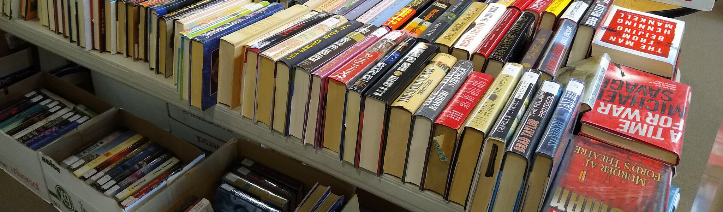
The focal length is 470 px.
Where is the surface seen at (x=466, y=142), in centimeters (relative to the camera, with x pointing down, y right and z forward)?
(7, 19, 83)

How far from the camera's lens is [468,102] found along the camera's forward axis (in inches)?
35.3

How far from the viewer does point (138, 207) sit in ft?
3.97

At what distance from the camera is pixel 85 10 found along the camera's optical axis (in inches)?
49.9

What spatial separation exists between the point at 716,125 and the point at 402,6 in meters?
2.24

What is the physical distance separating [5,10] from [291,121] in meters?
1.11

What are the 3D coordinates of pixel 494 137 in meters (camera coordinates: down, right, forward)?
(0.05, 0.22, 0.78)

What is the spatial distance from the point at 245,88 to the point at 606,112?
77 cm

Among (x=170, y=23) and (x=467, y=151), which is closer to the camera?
(x=467, y=151)

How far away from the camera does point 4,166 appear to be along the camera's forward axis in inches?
68.8

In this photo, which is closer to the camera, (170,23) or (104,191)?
(170,23)

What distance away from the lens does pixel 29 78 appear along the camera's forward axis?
1.80m

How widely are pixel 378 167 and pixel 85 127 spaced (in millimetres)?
1125

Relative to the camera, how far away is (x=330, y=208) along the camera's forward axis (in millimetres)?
1214

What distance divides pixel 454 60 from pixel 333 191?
0.56 meters

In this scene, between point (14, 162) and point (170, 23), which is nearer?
point (170, 23)

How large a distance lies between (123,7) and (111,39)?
12cm

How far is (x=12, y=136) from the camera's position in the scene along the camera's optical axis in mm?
1590

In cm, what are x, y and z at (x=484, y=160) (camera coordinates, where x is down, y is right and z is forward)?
(10, 22, 82)

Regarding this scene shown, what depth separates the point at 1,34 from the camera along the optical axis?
1746 millimetres

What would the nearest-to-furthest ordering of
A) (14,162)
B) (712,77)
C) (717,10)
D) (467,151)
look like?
(467,151), (14,162), (712,77), (717,10)

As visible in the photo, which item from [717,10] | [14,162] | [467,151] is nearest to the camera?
[467,151]

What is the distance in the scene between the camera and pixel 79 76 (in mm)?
2035
